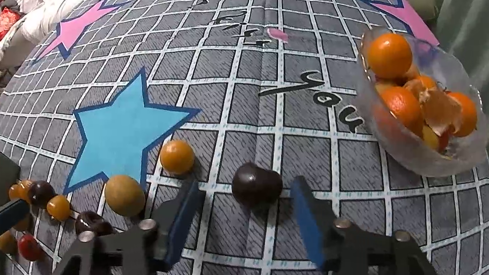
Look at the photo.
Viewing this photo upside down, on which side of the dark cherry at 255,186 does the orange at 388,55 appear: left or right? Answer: left
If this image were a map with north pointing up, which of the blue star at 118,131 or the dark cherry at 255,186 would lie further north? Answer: the blue star
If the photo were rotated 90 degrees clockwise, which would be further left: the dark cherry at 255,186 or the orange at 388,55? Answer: the dark cherry
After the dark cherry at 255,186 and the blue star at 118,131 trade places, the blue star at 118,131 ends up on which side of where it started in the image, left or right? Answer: right
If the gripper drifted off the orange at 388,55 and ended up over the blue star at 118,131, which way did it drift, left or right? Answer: left
